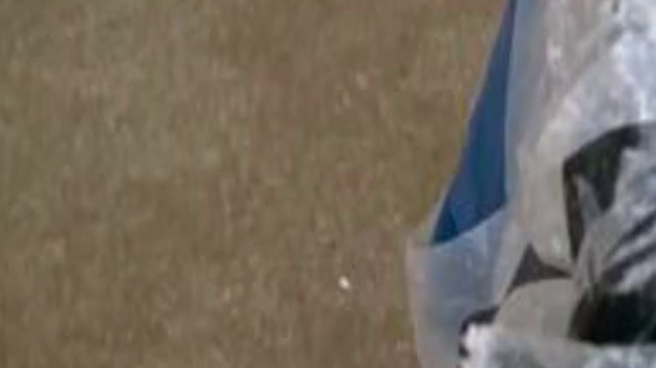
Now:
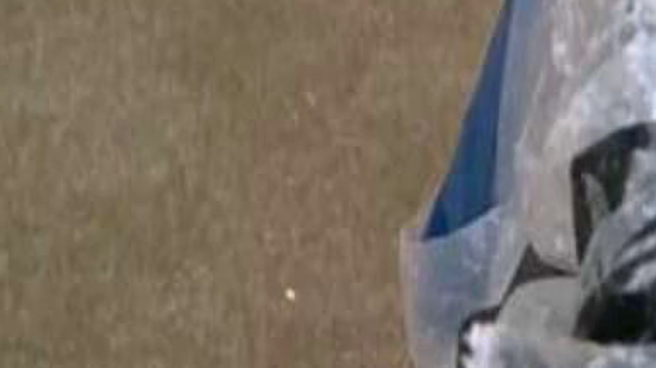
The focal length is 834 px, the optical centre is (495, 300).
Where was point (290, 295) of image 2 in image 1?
[344, 284]
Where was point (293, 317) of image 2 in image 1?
[348, 306]
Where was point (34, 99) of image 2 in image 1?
[87, 82]
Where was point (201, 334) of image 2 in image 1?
[257, 324]
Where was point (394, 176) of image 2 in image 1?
[445, 161]
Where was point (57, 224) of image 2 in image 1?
[112, 210]
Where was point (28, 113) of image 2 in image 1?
[81, 97]
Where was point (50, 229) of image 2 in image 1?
[106, 216]
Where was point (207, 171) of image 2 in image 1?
[259, 156]
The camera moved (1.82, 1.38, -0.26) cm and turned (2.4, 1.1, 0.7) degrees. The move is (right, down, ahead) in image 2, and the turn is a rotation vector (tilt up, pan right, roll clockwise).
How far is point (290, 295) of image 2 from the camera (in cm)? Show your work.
In image 1: (344, 284)
Lens distortion: small
Corrected for the turn = (344, 284) rotated by (-2.4, -1.1, -0.7) degrees = (327, 321)
Disparity in x = 327 - 290 = 37 px
Pixels from centre = 327 - 495 = -168 px
Depth = (focal length * move right - pixels from centre * move ahead) / disparity = (834 * 1.82 - (-168) * (-0.26)) / 37 = (1517.88 - 43.68) / 37 = 1474.2 / 37 = 39.8 cm
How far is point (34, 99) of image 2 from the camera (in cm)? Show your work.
In image 1: (87, 82)
Lens distortion: small, but non-square pixels can throw off triangulation
Depth by eye: about 40.1 cm
